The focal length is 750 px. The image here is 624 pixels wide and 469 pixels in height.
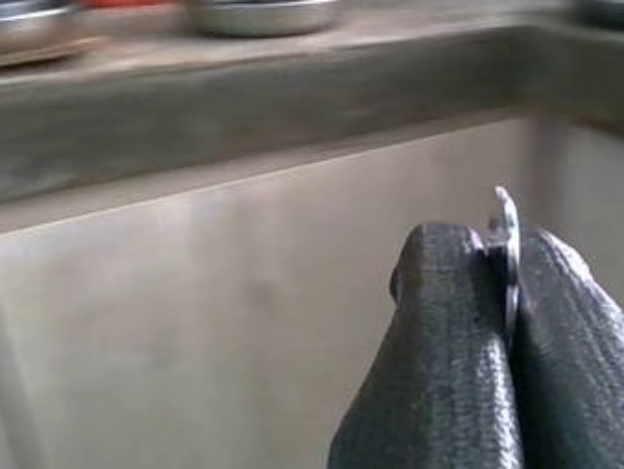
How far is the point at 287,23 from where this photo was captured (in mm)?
615

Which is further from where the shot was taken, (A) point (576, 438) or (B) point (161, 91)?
(B) point (161, 91)

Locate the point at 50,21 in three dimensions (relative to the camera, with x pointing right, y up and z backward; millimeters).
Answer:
(-182, 151, -553)

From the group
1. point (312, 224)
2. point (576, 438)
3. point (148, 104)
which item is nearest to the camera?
point (576, 438)

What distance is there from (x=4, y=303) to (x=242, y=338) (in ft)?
0.588

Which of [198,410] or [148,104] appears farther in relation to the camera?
[198,410]

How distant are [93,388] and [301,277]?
0.176 m

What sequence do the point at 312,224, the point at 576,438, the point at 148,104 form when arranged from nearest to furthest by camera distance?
the point at 576,438 < the point at 148,104 < the point at 312,224

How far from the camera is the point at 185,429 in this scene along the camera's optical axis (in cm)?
64.2

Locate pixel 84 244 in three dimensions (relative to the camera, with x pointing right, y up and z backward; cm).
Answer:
(-15.5, -0.6, -54.8)

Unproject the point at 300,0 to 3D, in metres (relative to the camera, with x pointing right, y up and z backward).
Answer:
(-0.010, 0.192, -0.615)

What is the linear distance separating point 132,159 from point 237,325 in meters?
0.165

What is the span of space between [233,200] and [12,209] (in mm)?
149

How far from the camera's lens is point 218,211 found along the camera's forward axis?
0.583 meters

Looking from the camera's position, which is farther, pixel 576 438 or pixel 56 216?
pixel 56 216

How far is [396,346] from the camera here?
0.235ft

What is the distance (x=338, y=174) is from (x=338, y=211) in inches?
1.28

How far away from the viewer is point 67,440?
600 mm

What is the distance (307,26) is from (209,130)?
5.43 inches

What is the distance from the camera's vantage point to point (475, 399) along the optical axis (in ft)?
0.207

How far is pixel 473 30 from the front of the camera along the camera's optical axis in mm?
629

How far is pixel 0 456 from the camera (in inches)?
23.06

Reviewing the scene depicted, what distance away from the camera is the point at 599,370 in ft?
0.213
